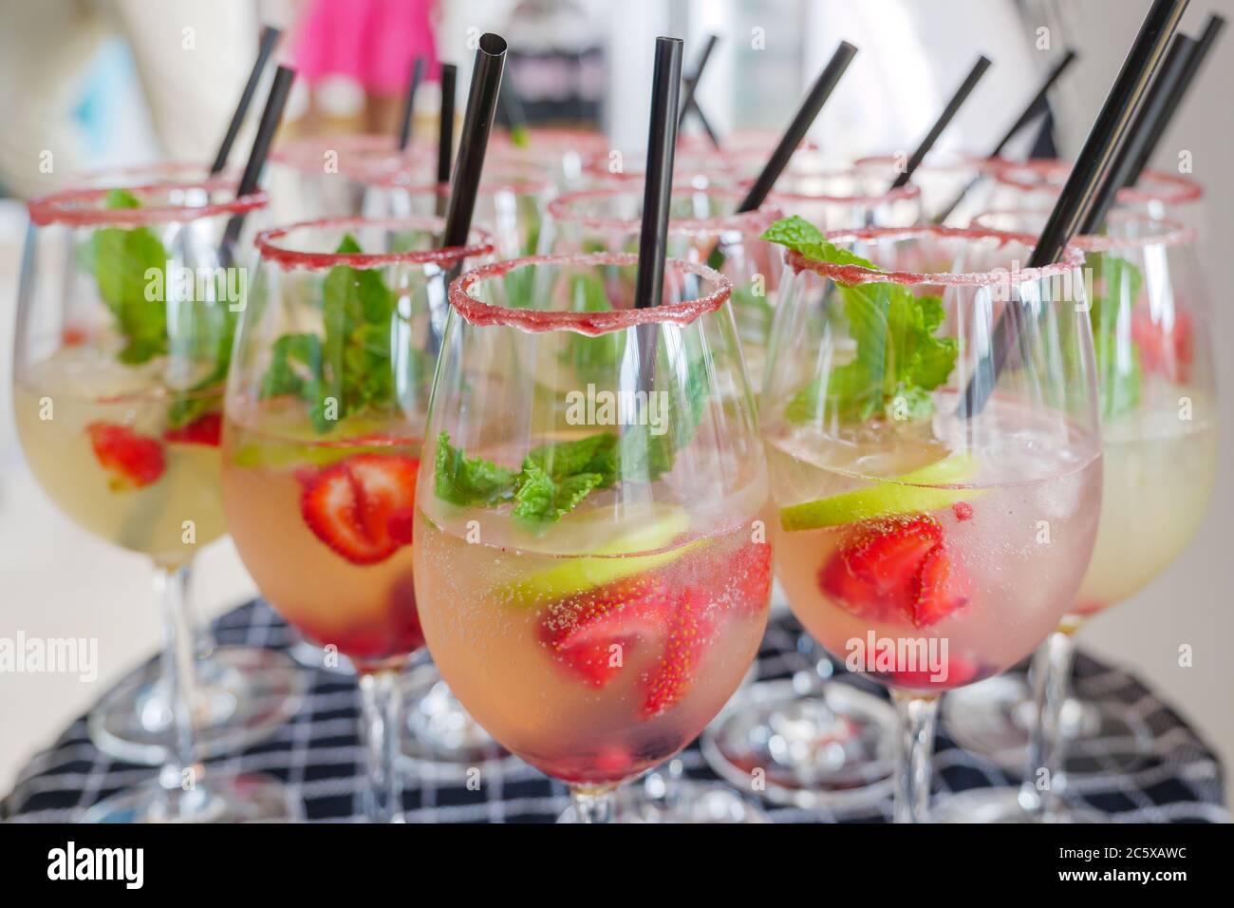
Question: Calculate the distance from the red sugared rim at 938,275 to the black drinking straw at 659,173.
A: 33.3 cm
B: 15.4 cm
C: 3.3 cm
D: 7.1 cm
Answer: D

Question: What is the distance between the camera and the lime slice at 605,565?
A: 40.6 cm
B: 9.1 cm
C: 19.2 cm
Answer: A

Question: Measured from the camera, is the strawberry slice at 606,625 farther than the wine glass at 811,707?
A: Yes
B: No
Answer: B

Question: Which one is closer up, pixel 84,365 or the red sugared rim at 938,275?
A: pixel 84,365
B: the red sugared rim at 938,275
Answer: B

